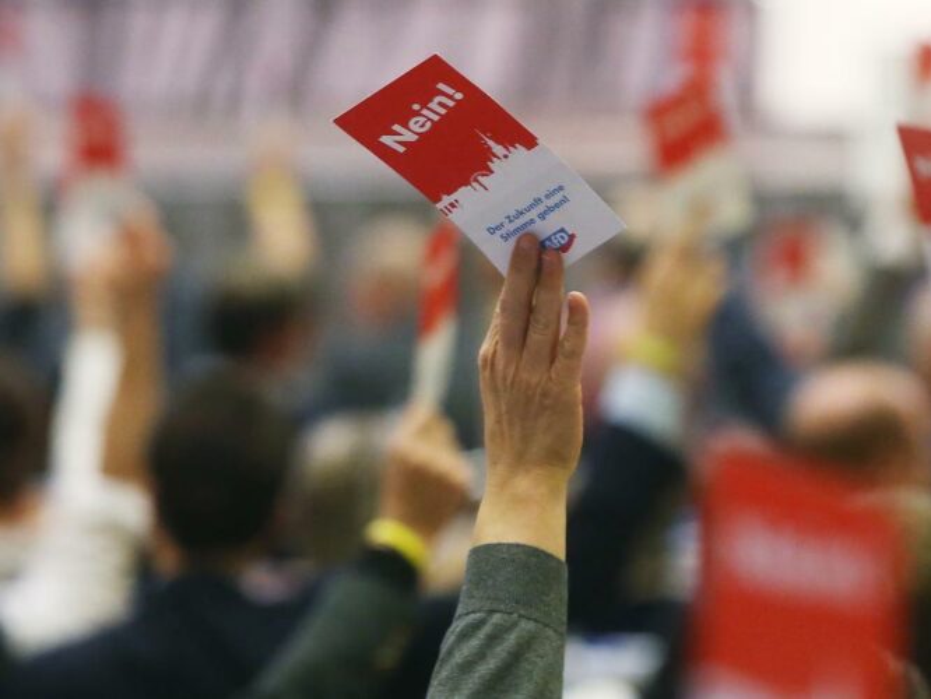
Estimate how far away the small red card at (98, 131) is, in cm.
631.1
